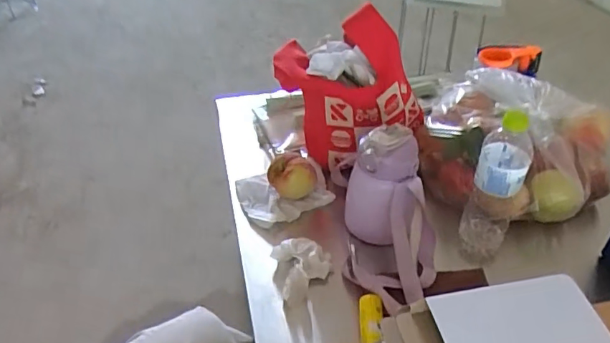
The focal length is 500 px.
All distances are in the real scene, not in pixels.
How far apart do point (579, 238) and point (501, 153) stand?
10.59 inches

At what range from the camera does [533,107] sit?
2.570 feet

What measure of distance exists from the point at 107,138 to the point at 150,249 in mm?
669

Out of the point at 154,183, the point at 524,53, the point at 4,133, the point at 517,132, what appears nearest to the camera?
the point at 517,132

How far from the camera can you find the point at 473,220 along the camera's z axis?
0.768 metres

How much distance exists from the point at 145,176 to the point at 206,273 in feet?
1.600

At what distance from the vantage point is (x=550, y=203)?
29.17 inches

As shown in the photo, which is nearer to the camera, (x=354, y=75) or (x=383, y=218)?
(x=383, y=218)

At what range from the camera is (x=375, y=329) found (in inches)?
24.61

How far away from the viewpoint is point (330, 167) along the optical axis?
898 millimetres

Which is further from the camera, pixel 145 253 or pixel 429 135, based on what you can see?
pixel 145 253

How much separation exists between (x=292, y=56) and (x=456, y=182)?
355 millimetres

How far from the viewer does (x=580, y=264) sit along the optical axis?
832 millimetres

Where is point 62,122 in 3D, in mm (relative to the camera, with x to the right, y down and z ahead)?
(-1025, -209, 2098)

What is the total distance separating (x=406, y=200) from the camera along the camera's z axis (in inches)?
27.74

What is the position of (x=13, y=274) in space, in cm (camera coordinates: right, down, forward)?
(-83.2, 29.4, 142.3)

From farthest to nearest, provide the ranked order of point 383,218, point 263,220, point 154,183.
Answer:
1. point 154,183
2. point 263,220
3. point 383,218

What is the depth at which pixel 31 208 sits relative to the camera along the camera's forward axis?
1600mm

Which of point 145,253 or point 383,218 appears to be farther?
point 145,253

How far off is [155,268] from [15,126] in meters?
0.974

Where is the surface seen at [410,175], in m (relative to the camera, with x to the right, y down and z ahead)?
(0.145, 0.005, 0.685)

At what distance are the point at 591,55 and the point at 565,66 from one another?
15.8 cm

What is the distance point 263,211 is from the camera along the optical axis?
83.9 cm
